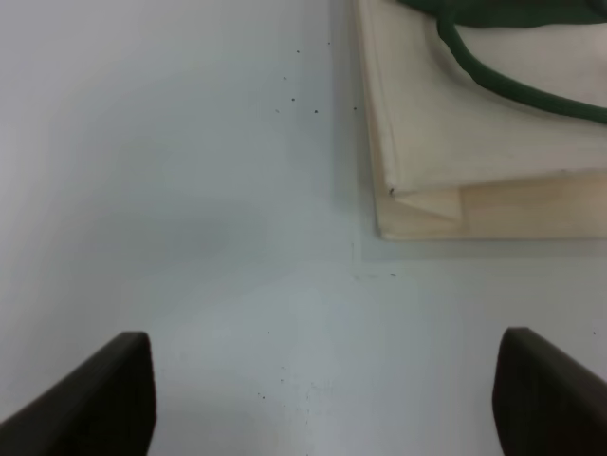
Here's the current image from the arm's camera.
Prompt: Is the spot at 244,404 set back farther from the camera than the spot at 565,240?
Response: No

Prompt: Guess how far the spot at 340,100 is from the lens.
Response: I'd estimate 19.0 inches.

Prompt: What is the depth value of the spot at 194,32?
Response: That's 20.6 inches.

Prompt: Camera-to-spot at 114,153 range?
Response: The spot at 114,153 sits about 17.7 inches away.

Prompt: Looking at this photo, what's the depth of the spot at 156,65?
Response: That's 19.8 inches.

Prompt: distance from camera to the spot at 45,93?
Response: Roughly 19.0 inches from the viewpoint.

